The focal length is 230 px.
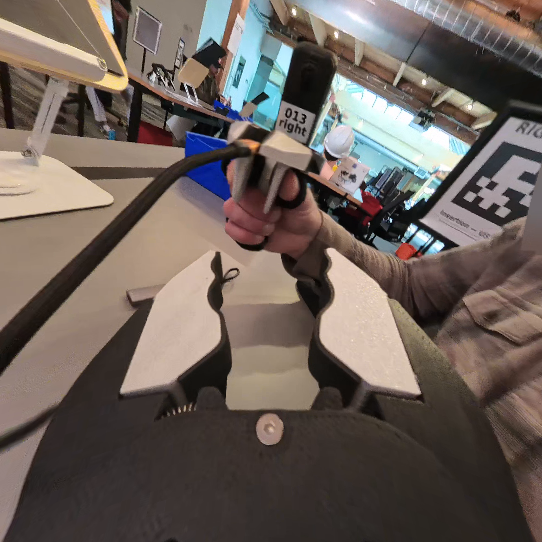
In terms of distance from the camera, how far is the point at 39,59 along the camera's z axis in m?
0.240

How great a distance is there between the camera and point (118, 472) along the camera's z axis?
43mm

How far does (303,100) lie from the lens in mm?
234

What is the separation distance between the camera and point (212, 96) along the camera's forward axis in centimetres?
306.1

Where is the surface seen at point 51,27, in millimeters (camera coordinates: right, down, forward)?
(-249, -276, 257)

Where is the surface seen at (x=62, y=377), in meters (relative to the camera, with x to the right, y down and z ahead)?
(-0.162, 0.082, 0.176)

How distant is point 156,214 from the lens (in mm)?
411

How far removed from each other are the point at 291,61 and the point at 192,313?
0.850ft

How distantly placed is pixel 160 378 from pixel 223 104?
12.357ft

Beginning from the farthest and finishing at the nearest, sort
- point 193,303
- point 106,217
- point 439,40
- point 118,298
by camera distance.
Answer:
point 439,40, point 106,217, point 118,298, point 193,303

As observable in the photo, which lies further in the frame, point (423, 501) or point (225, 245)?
point (225, 245)

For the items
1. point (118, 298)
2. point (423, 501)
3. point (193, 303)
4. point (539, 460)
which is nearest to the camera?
point (423, 501)

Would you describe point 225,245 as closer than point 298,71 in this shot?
No

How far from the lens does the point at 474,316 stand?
0.854 feet

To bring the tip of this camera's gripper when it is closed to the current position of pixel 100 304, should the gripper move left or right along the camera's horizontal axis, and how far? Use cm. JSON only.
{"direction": "left", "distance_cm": 17.7}

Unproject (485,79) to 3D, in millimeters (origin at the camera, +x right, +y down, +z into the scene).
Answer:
(2857, -2556, 3035)

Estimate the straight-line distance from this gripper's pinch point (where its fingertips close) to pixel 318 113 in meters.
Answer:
0.188

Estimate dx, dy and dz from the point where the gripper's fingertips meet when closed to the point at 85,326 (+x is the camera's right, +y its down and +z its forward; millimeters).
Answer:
(-173, 63, 69)

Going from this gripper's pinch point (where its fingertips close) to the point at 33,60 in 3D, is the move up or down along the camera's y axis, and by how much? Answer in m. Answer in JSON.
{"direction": "up", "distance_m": 0.210}

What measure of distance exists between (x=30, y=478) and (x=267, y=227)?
0.723ft

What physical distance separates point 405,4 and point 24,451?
4.420 m

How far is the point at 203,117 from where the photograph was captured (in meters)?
2.477

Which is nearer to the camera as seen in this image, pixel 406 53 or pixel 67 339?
pixel 67 339

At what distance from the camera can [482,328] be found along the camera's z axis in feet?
0.802

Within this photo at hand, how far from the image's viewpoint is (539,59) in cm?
246.6

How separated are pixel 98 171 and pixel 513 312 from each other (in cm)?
65.6

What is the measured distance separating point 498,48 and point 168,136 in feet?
12.673
